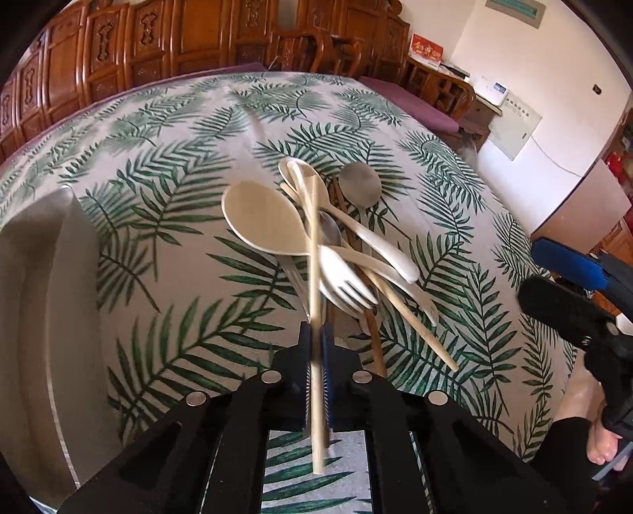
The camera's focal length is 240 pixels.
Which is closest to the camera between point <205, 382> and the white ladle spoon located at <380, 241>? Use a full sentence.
Of the two, point <205, 382> and the white ladle spoon located at <380, 241>, the one nearest the camera is point <205, 382>.

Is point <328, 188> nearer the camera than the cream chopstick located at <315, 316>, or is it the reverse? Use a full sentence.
Of point <328, 188> and the cream chopstick located at <315, 316>, nearest the camera position is the cream chopstick located at <315, 316>.

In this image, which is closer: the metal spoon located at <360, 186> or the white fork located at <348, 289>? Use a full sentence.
Between the white fork located at <348, 289> and the metal spoon located at <360, 186>, the nearer to the camera turns out to be the white fork.

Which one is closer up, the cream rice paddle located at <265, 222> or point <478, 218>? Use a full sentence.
Of the cream rice paddle located at <265, 222> and point <478, 218>, the shallower in depth is the cream rice paddle located at <265, 222>.

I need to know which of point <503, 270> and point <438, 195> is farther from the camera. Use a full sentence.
In terms of distance to the camera, between point <503, 270> and point <438, 195> the larger belongs to point <438, 195>.

